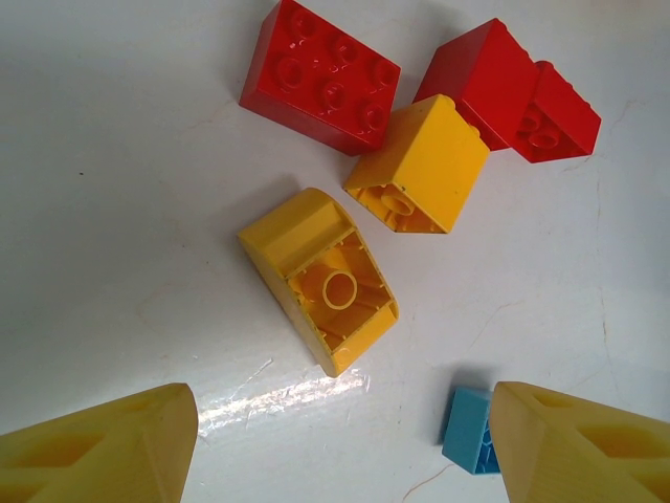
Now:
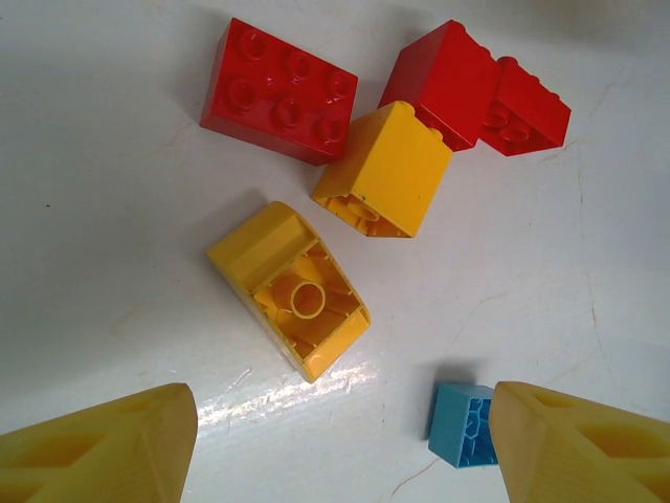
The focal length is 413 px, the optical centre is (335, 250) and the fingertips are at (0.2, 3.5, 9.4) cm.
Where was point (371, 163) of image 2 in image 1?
[412, 154]
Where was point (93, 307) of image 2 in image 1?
[118, 284]
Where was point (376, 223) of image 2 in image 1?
[407, 218]
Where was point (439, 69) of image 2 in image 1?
[481, 66]
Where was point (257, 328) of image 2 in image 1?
[282, 317]
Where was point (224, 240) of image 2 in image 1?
[258, 223]
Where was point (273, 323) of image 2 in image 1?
[305, 311]
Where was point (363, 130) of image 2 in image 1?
[403, 122]
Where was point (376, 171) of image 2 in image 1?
[416, 162]
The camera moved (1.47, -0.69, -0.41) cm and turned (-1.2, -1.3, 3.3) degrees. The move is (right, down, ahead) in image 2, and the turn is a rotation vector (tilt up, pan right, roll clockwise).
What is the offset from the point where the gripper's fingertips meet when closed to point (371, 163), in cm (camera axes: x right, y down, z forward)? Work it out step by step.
Same point in image 1: (412, 154)
Lens distortion: small
Without the rotation = (412, 154) rotated by (1.2, 1.3, -3.3) degrees = (416, 140)
Parallax in x = 416 - 371 = 45 px
Pixels from centre = 416 - 335 = 81 px
Depth = (focal length * move right - pixels from centre * move ahead) / parallax = (413 * 1.47 - 81 * (-0.41)) / 45 = (607.11 - (-33.21)) / 45 = 640.32 / 45 = 14.2 cm
Right of the camera = (x - centre x) * depth / focal length = (371 - 335) * 14.2 / 413 = 1.2 cm
Down from the camera = (y - centre y) * depth / focal length = (163 - 250) * 14.2 / 413 = -3.0 cm
Offset = (right, down, depth) - fingertips = (1.2, -3.0, 14.2) - (0.2, 3.5, 9.4) = (1.0, -6.5, 4.8) cm
Would closing now pinch that exact spot? no
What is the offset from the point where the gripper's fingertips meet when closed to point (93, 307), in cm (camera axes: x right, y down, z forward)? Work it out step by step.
Same point in image 1: (118, 284)
Lens distortion: small
Without the rotation = (118, 284) rotated by (1.2, 1.3, -3.3) degrees = (132, 287)
Parallax in x = 132 - 93 = 39 px
Pixels from centre = 132 - 335 = -203 px
Depth = (focal length * move right - pixels from centre * move ahead) / parallax = (413 * 1.47 - (-203) * (-0.41)) / 39 = (607.11 - 83.23) / 39 = 523.88 / 39 = 13.4 cm
Right of the camera = (x - centre x) * depth / focal length = (93 - 335) * 13.4 / 413 = -7.9 cm
Down from the camera = (y - centre y) * depth / focal length = (307 - 250) * 13.4 / 413 = 1.8 cm
Offset = (right, down, depth) - fingertips = (-7.9, 1.8, 13.4) - (0.2, 3.5, 9.4) = (-8.1, -1.7, 4.0) cm
Would closing now pinch that exact spot? no
